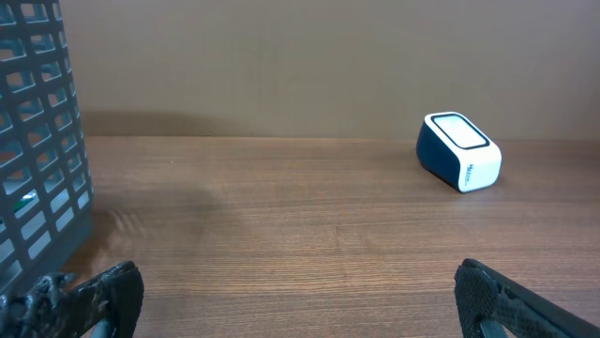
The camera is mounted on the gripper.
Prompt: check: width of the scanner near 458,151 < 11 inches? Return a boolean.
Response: true

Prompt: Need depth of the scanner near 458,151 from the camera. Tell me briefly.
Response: From the viewpoint of this photo, the scanner near 458,151 is 17.7 inches away.

